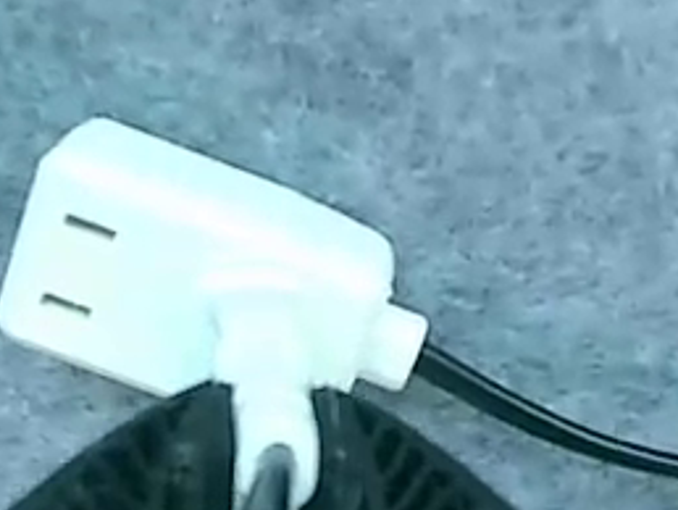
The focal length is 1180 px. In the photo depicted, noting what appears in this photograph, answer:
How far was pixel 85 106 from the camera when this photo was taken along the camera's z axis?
16.3 cm

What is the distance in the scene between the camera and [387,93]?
15.8 cm

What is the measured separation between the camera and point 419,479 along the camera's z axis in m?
0.12

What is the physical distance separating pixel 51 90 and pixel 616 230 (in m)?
0.08

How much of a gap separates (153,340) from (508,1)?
0.214 feet

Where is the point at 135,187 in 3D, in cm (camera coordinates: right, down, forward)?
(-2.6, -0.9, 15.4)

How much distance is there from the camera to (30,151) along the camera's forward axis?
166 millimetres

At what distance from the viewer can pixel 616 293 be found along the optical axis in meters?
0.17

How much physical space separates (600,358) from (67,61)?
8.5cm

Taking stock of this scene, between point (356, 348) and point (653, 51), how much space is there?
0.179ft

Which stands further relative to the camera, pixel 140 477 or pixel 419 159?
pixel 419 159

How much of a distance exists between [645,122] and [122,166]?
6.9cm

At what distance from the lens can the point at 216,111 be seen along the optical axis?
16.1 centimetres

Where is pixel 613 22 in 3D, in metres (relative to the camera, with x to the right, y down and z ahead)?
(0.035, -0.030, 0.150)

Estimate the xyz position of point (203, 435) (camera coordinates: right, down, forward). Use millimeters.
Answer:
(-13, 18, 117)

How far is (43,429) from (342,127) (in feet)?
0.22

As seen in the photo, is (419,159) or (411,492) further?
(419,159)

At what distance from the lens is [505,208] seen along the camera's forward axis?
0.532ft

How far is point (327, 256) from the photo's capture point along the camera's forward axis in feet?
0.50

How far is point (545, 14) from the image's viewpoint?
0.15 m
